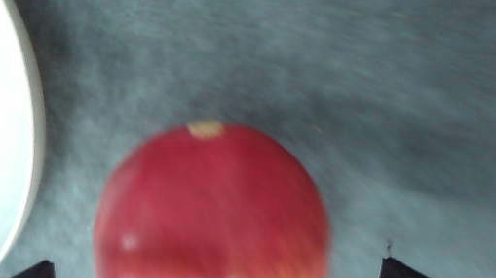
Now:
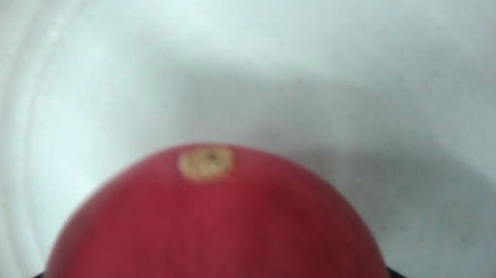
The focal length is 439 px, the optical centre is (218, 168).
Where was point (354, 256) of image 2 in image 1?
on the gripper
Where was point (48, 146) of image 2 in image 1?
out of view
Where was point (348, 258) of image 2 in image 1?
on the gripper
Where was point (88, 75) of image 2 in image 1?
out of view
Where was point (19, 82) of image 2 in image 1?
out of view
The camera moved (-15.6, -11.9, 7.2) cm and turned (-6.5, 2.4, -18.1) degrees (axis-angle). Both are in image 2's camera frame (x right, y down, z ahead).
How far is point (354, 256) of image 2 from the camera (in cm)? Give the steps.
Match in image 1: it moves with the camera, so can't triangulate
Estimated depth ≈ 8.4 cm
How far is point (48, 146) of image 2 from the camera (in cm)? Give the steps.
Match in image 1: out of view, so can't triangulate
Estimated depth ≈ 14.3 cm
